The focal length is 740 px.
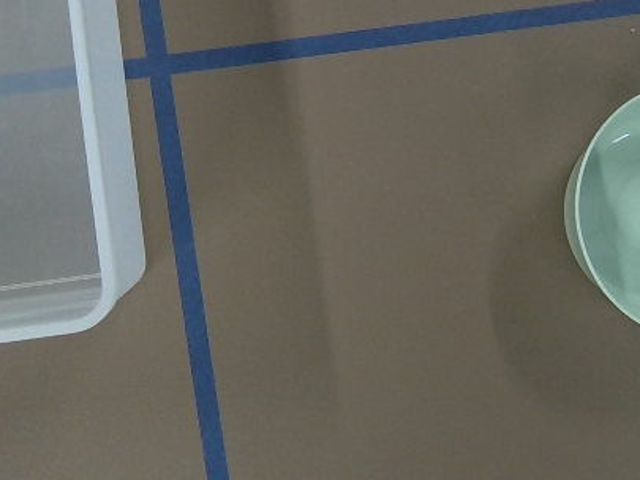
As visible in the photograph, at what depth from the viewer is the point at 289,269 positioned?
359 millimetres

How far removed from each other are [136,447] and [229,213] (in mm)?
117

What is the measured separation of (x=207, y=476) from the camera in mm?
359

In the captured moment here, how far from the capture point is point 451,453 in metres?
0.363

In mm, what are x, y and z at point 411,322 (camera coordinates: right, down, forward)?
(45, 41, 362)

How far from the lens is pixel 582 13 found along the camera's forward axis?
364 millimetres

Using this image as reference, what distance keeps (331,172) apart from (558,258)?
12.3cm

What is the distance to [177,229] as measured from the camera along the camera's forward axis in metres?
0.358

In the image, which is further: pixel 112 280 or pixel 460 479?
pixel 460 479

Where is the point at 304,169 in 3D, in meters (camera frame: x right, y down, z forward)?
(-0.008, -0.034, 0.359)

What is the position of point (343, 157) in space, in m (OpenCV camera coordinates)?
(0.012, -0.041, 0.360)

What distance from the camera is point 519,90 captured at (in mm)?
363

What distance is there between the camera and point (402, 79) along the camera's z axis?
0.361 metres

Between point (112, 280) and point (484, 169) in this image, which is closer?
point (112, 280)

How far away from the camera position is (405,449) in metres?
0.362

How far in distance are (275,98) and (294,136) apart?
0.021 m

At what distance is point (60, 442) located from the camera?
14.01 inches

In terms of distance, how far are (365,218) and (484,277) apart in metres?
0.066

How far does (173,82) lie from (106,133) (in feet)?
0.262

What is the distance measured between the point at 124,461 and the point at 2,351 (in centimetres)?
7.6
